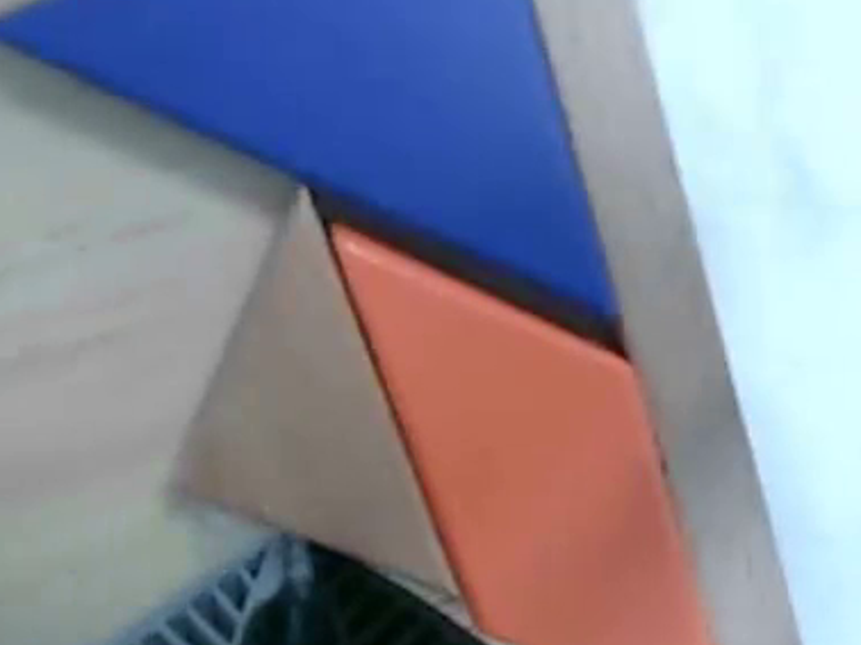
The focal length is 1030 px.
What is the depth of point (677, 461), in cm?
11.0
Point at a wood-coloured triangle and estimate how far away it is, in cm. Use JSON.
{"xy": [301, 431], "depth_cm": 10.6}
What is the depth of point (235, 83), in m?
0.097
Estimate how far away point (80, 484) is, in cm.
11.6
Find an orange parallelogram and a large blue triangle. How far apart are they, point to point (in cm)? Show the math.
Orange parallelogram: pixel (540, 479), depth ≈ 10.9 cm
Large blue triangle: pixel (370, 46), depth ≈ 9.6 cm
Difference across the image ≈ 4.5 cm
Depth difference = 10.9 - 9.6 = 1.3 cm
Straight-line distance = sqrt(difference across the image^2 + depth difference^2) = sqrt(4.5^2 + 1.3^2) = 4.7 cm
